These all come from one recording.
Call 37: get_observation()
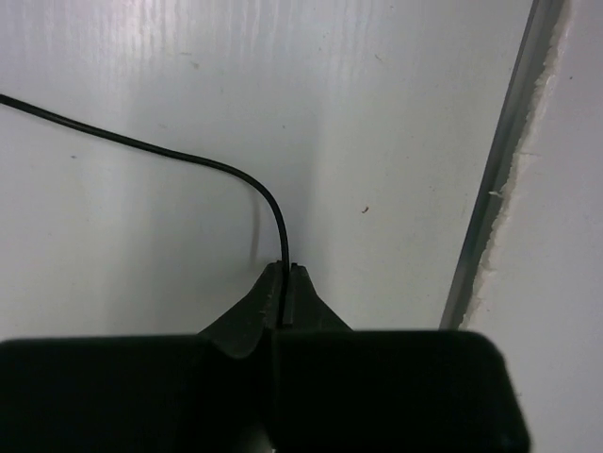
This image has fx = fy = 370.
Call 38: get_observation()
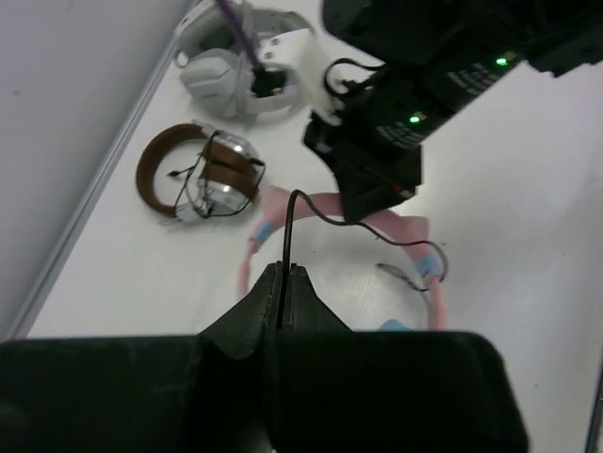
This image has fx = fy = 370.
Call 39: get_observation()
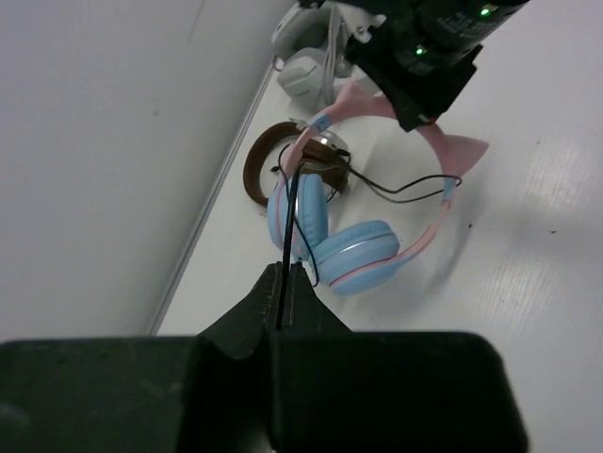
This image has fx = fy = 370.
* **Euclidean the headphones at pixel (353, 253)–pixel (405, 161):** 221 millimetres.
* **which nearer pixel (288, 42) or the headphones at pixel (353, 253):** The headphones at pixel (353, 253).
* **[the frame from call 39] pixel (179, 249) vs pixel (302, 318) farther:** Pixel (179, 249).
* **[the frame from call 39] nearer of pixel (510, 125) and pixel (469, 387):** Pixel (469, 387).
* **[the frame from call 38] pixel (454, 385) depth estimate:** 31 millimetres.
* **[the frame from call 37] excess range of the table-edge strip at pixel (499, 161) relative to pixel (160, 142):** 40 millimetres.
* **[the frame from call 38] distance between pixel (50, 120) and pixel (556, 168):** 699 millimetres.
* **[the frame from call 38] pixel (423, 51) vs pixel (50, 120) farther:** Pixel (50, 120).
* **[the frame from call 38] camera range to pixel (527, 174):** 477 millimetres.
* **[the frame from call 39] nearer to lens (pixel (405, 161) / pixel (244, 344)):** Pixel (244, 344).
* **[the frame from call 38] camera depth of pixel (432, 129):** 254 millimetres.
